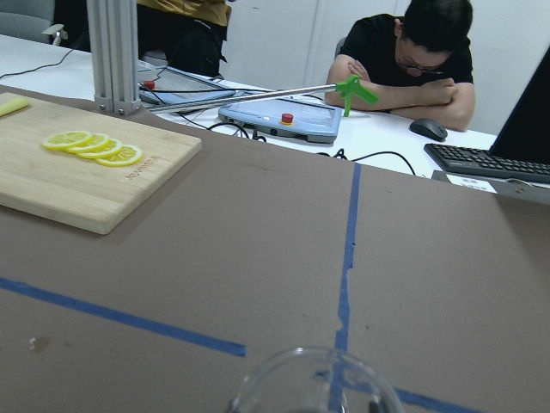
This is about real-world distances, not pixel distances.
What is the distance between pixel (461, 173) and pixel (121, 182), measured point to point?
~77.0 centimetres

Give the depth of pixel (138, 338) relative to the camera.
~29.6 centimetres

Tell me the distance from the viewpoint to pixel (121, 182).
~44.5 centimetres

Judging from the image, how far is pixel (314, 114) from pixel (106, 106)?
~54.9 centimetres

depth from camera for pixel (461, 173)
~92.1 centimetres

Measure the straight-line distance from pixel (209, 213) to pixel (138, 338).
~18.1 centimetres

depth from camera for pixel (314, 114)
~103.6 centimetres

